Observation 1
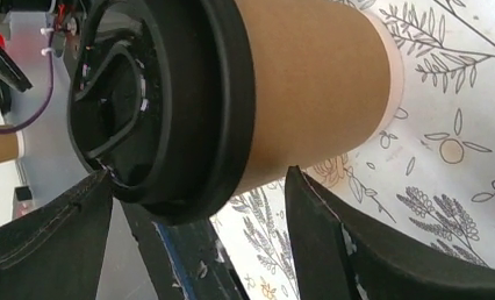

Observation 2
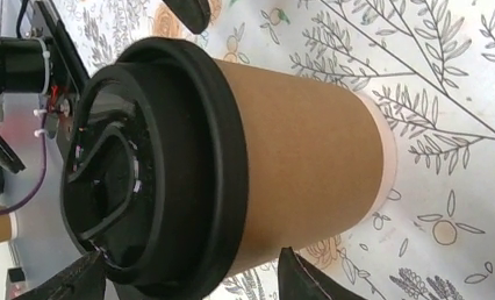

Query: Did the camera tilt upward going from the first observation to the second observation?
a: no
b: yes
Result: b
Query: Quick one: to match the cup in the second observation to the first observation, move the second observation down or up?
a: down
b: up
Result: b
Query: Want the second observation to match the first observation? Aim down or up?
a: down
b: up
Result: a
